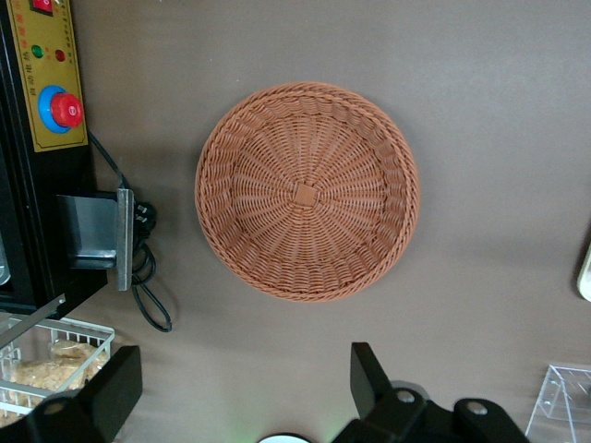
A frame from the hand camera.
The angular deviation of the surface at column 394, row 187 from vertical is 25 deg.
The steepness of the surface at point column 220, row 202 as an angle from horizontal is 59 deg.
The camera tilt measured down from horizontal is 71 deg.
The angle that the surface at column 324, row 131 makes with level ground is 8 deg.
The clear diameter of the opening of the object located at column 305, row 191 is 27.3cm.
